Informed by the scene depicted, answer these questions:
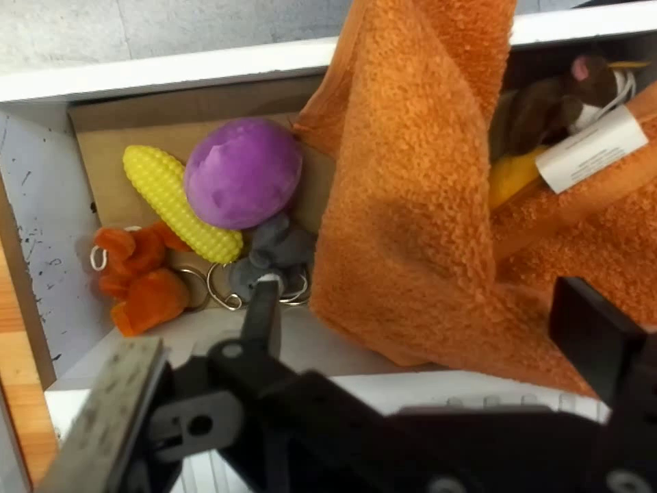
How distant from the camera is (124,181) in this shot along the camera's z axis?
33.5 centimetres

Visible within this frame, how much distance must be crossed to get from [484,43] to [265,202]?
0.515ft

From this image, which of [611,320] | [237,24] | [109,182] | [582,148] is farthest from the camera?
[237,24]

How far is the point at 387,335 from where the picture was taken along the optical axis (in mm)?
229

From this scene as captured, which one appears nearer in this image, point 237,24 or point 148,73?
point 148,73

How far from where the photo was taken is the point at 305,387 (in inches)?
3.58

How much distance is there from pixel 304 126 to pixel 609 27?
0.521 feet

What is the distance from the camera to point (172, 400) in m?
0.108

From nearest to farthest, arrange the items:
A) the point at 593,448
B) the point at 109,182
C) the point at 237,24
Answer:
the point at 593,448, the point at 109,182, the point at 237,24

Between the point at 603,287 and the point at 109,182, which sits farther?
the point at 109,182

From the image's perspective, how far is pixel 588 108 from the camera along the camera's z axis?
0.794 feet

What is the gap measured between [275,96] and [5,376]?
22.0 centimetres

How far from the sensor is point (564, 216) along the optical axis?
238 mm

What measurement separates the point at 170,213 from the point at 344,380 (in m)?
0.150

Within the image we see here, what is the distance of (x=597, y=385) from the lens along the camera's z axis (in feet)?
0.437

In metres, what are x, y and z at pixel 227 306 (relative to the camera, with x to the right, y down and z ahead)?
(-0.073, 0.043, 0.363)

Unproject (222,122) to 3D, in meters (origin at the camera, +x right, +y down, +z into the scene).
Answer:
(-0.067, -0.078, 0.317)

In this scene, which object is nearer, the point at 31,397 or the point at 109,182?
the point at 31,397

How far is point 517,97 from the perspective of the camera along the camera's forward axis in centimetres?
26.5

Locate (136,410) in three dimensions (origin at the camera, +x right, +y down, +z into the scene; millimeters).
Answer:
(-34, 29, 90)

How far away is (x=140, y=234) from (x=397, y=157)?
0.708ft

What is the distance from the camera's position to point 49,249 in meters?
0.296

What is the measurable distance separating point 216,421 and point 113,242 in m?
0.228
